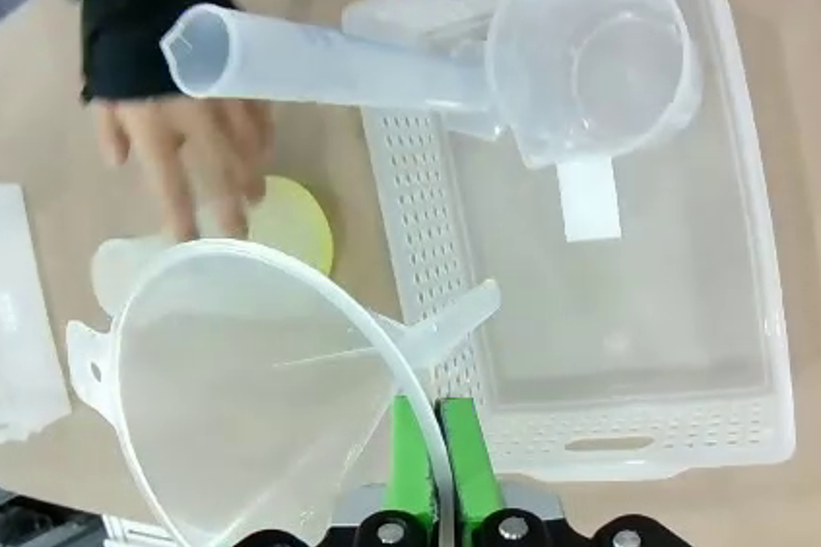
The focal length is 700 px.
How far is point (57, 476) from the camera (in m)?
0.789
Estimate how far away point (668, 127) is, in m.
0.367
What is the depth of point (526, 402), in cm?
46.8
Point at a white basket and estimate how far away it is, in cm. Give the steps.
Pixel: (631, 359)
Opposite edges: (391, 249), (762, 173)
Size in pixels = √((762 - 391)² + (249 - 173)²) = 379 px
Actual size ≈ 21.6 cm
Distance = focal length · actual size / size in pixels = 700 · 21.6 / 379 = 39.9 cm
